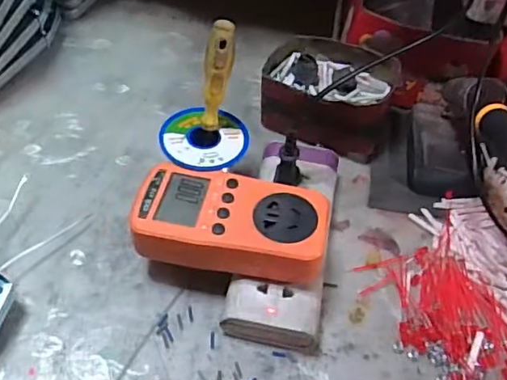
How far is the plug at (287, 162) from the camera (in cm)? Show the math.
Edges: (294, 134), (283, 184)
Actual span: about 3.9 cm
Apparent span = sqrt((294 - 283)^2 + (184 - 134)^2) = 51 px
Focal length: about 530 px
Depth = focal length * actual span / apparent span = 530 * 3.9 / 51 = 40.5 cm
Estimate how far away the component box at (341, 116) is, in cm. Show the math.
Edges: (261, 70), (389, 113)
Actual span: about 12.5 cm
Apparent span = sqrt((389 - 261)^2 + (113 - 70)^2) = 135 px
Depth = focal length * actual span / apparent span = 530 * 12.5 / 135 = 49.1 cm
